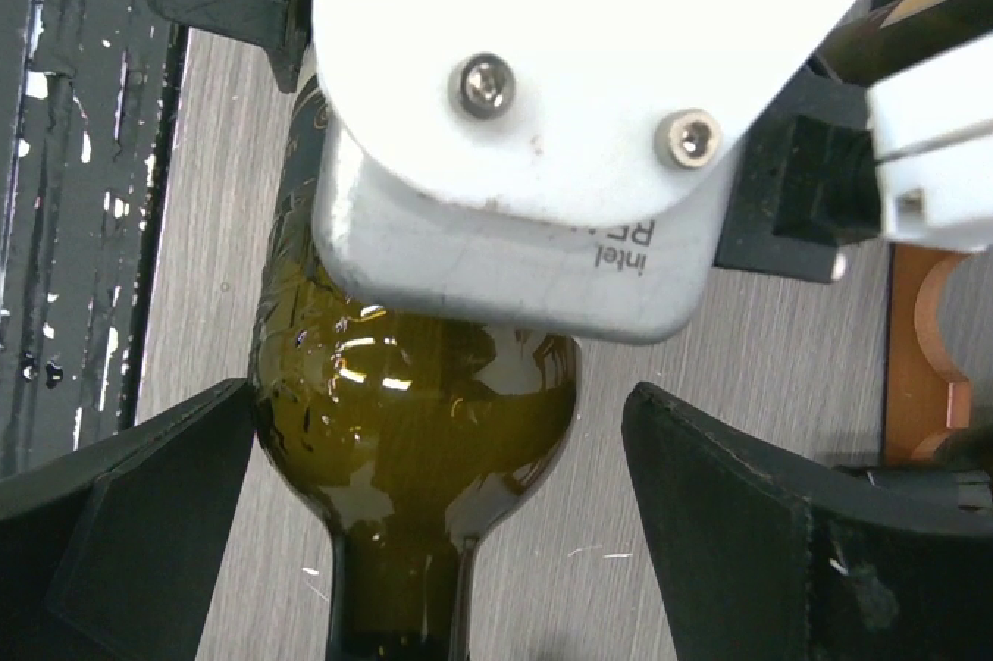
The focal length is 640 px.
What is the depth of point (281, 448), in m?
0.12
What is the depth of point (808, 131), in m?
0.06
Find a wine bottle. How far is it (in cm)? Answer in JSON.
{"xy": [412, 413], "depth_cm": 10.6}
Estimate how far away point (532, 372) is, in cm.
11.2
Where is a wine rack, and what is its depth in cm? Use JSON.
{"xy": [921, 354], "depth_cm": 34.8}
